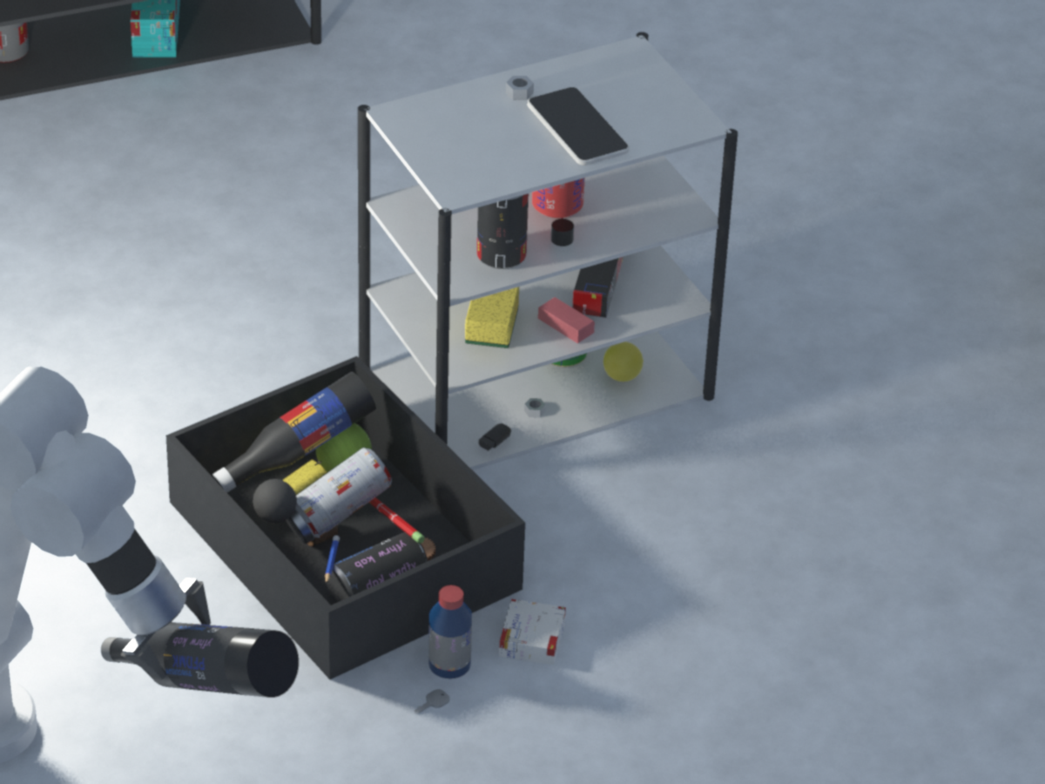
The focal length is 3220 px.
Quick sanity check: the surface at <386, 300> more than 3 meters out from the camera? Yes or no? Yes
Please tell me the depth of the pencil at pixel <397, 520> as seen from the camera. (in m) About 4.21 meters
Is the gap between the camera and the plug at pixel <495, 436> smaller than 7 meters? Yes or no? Yes
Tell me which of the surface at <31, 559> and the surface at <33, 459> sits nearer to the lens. The surface at <33, 459>
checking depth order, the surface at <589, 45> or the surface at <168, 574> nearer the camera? The surface at <168, 574>
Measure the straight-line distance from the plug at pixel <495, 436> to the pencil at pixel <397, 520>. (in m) About 0.26 meters
